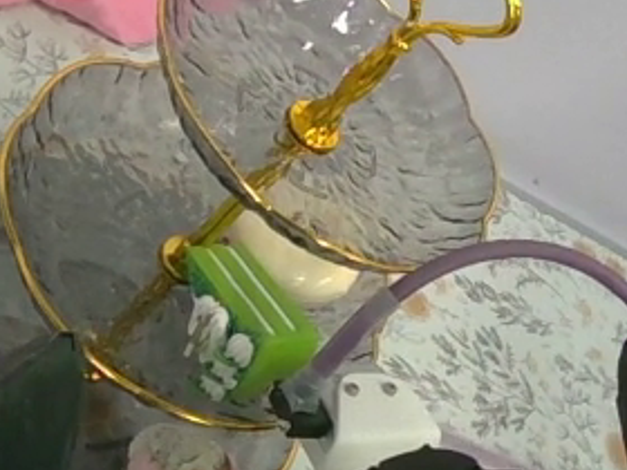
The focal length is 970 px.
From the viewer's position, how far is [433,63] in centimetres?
42.3

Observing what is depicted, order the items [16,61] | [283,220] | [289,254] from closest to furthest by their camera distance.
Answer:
[283,220] < [289,254] < [16,61]

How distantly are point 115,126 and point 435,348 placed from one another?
1.121 ft

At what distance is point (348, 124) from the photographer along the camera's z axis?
0.398 metres

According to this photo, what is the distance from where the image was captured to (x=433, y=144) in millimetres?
408

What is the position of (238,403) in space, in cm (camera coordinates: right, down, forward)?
(-3.1, 7.2, 41.4)

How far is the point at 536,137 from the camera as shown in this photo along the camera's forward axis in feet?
2.816

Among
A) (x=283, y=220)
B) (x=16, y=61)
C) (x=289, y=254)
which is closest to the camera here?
(x=283, y=220)

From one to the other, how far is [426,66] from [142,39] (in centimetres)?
32.7

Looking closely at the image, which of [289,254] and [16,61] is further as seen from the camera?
[16,61]

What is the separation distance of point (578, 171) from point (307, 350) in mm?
549

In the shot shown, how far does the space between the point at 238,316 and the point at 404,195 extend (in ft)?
0.281

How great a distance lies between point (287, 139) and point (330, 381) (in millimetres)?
96

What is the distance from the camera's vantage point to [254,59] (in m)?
0.373

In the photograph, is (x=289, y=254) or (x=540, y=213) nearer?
(x=289, y=254)

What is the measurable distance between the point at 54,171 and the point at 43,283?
0.185ft

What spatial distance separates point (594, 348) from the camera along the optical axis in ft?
2.701

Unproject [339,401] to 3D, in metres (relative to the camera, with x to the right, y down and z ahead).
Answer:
(0.010, 0.063, 0.366)

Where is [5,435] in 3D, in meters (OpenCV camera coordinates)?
(-0.037, 0.025, 0.120)

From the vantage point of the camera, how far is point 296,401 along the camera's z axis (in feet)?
1.192

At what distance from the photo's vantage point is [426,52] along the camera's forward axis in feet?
1.388

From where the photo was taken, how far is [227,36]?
362 millimetres
